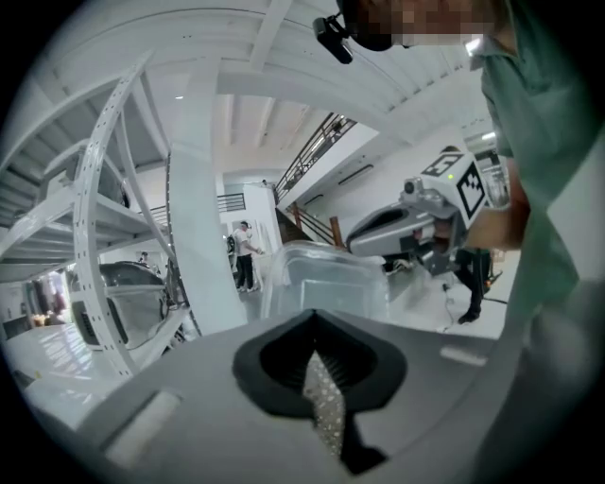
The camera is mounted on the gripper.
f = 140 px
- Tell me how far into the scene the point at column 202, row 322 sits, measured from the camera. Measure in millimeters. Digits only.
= 533
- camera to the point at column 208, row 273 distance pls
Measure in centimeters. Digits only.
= 57.7
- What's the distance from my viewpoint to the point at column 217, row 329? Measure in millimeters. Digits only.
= 564
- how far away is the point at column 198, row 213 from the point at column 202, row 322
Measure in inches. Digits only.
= 20.5
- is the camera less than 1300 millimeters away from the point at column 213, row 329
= yes
